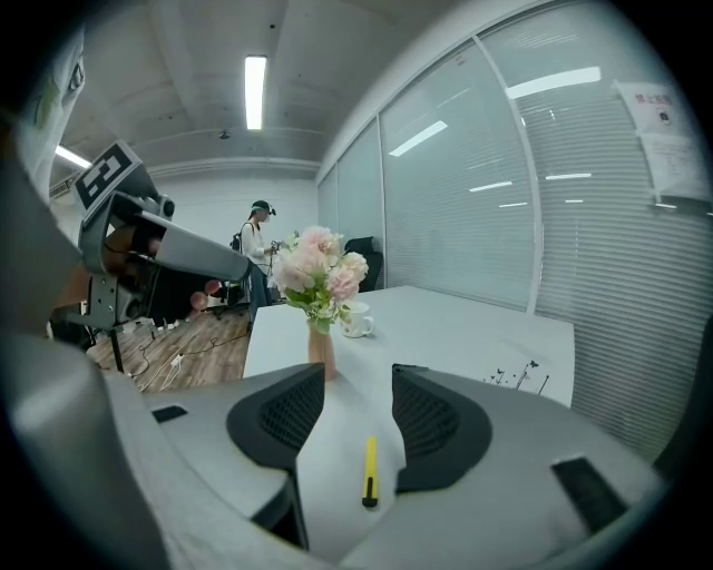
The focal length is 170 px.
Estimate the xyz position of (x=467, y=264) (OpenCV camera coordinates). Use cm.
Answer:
(60.3, -9.4, 82.2)

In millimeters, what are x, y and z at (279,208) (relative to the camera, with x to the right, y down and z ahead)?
(-1586, -1479, 3071)

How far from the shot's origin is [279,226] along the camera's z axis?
312.2 centimetres

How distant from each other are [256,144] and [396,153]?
322.5 centimetres

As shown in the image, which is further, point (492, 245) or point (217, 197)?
point (217, 197)

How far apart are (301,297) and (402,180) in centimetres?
128.6

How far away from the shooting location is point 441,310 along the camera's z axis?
68.9cm

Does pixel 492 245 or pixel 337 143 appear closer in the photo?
pixel 492 245

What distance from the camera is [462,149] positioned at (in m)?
0.697

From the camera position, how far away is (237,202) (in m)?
2.717

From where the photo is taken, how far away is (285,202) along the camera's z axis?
3108 millimetres

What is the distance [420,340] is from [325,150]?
337.7 centimetres

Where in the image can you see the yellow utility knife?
(368, 473)

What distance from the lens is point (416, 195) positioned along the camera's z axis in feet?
3.520

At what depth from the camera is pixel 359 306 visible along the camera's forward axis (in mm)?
549

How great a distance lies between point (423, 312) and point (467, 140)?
3.144 feet

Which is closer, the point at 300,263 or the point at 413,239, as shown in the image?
the point at 300,263

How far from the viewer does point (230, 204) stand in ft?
8.712
